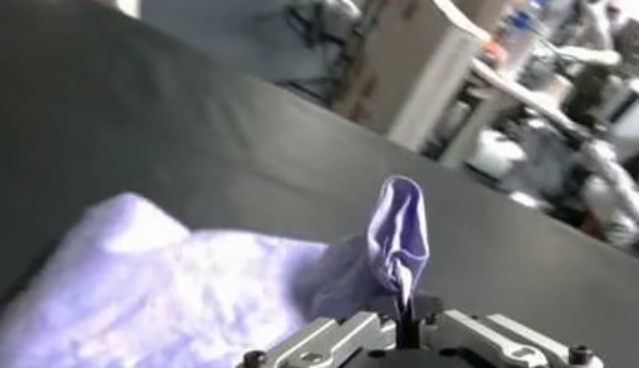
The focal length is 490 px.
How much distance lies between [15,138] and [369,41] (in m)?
1.746

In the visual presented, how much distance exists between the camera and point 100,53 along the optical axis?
0.500 m

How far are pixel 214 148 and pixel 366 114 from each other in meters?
1.296

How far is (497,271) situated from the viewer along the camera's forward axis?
531 mm

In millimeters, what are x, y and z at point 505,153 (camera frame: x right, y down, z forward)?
(1215, -200, 3083)

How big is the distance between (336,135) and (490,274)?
0.799 feet

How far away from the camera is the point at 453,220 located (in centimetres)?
57.6

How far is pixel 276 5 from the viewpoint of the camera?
3.800 m

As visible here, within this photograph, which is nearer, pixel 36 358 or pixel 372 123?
pixel 36 358

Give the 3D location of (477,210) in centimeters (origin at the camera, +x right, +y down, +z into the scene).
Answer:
(21.0, 3.5, 63.1)

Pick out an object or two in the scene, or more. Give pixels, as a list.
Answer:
- cloth (400, 243)

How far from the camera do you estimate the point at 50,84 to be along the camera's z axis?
16.86 inches

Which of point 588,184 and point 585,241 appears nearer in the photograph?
point 585,241

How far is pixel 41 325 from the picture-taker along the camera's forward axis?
248 mm

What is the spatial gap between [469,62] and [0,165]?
1.216m

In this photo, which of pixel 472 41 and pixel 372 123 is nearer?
pixel 472 41

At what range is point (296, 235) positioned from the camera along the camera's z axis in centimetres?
42.0

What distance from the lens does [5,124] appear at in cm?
37.1
